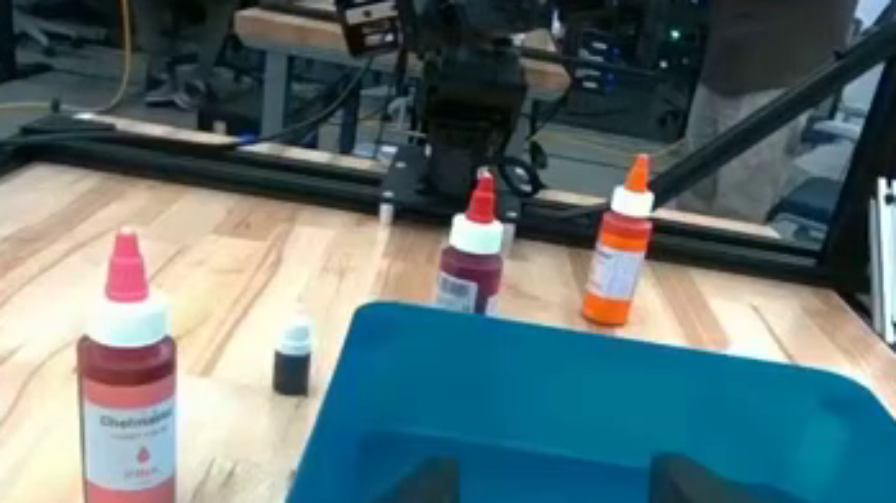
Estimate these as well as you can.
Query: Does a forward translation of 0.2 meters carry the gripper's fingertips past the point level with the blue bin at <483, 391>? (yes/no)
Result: No.
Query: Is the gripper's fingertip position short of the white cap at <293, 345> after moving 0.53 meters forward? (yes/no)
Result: No.
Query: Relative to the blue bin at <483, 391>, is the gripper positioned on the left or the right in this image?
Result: Right.
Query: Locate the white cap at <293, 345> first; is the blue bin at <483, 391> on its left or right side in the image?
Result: Right.
